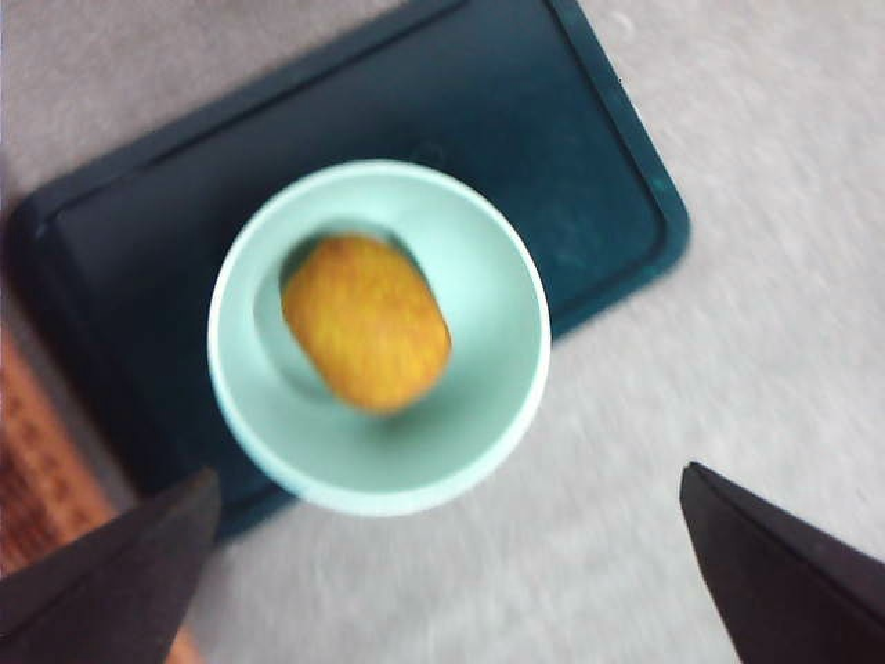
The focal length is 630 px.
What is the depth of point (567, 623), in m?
0.292
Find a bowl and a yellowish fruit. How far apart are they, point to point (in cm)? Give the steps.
Bowl: at (512, 401), depth: about 24.2 cm
Yellowish fruit: at (367, 323), depth: about 23.7 cm
Gap across the image: about 6.3 cm
Depth gap = 24.2 - 23.7 = 0.5 cm
Distance = sqrt(gap across the image^2 + depth gap^2) = sqrt(6.3^2 + 0.5^2) = 6.3 cm
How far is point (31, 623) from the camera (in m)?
0.075
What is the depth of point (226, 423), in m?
0.269
